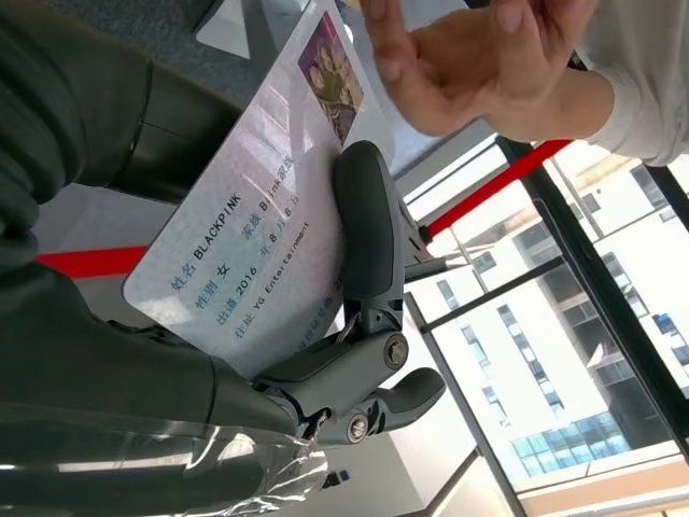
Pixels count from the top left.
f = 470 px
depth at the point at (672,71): 0.638 m
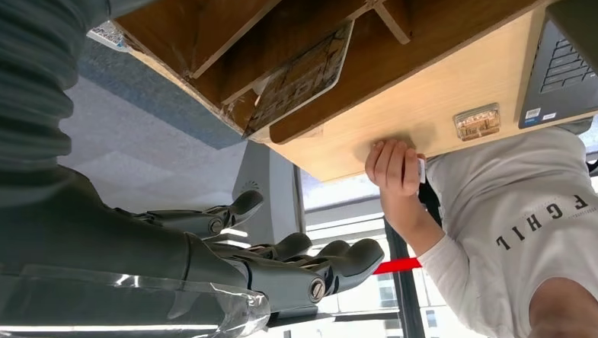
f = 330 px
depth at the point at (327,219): 3.685 m
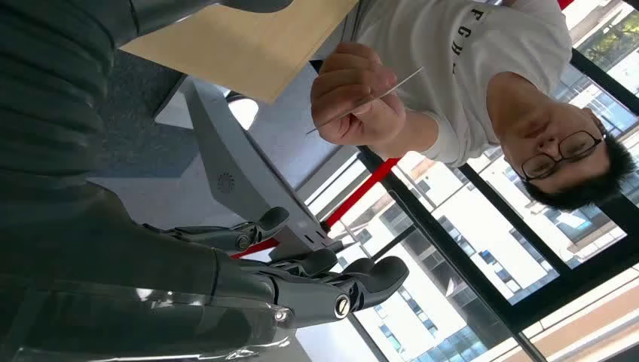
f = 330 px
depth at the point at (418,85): 0.834 m
